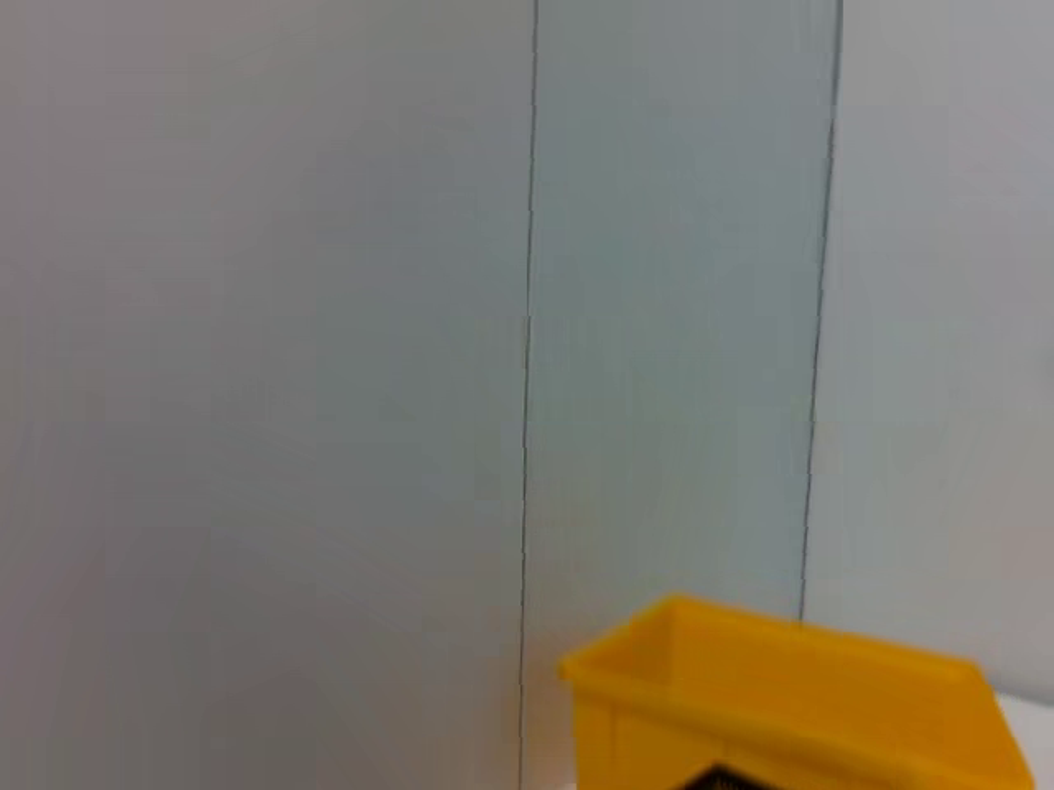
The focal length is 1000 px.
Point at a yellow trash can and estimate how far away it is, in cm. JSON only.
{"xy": [791, 700], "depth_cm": 60.6}
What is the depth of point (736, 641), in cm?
62.1
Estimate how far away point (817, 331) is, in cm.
88.6
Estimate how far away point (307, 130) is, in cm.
43.8
